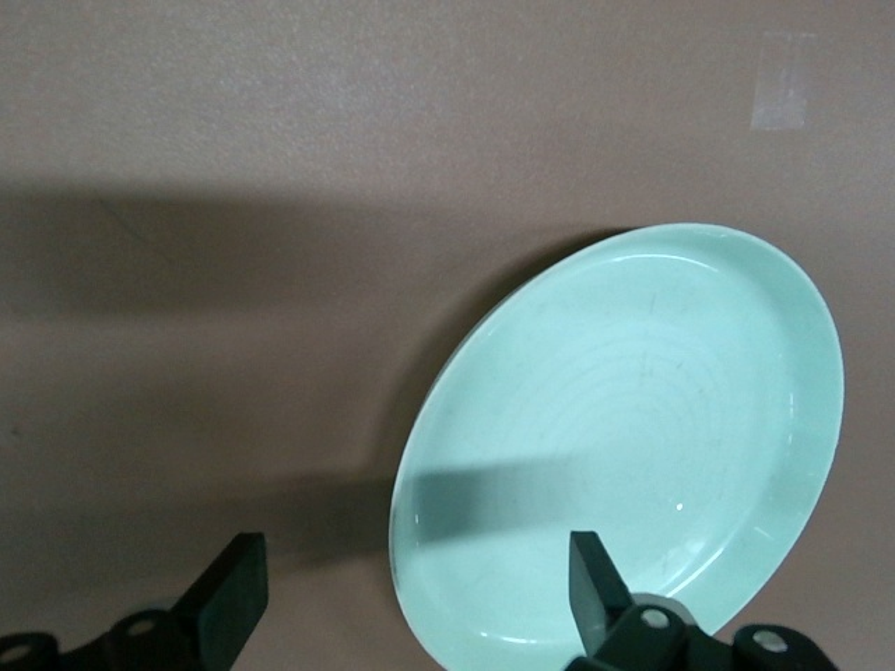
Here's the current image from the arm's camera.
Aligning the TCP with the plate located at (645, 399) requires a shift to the right.
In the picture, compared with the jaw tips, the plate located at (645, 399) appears higher.
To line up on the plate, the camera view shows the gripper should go up.
